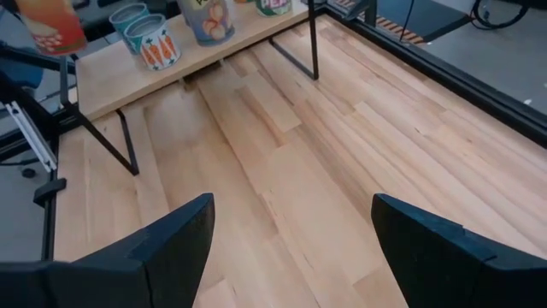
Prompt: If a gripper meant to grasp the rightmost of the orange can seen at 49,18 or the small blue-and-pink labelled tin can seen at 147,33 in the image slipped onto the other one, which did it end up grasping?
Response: the orange can

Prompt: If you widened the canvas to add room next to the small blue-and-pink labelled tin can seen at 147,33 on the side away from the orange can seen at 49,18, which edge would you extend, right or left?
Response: right

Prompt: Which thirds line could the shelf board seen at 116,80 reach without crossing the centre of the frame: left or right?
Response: left

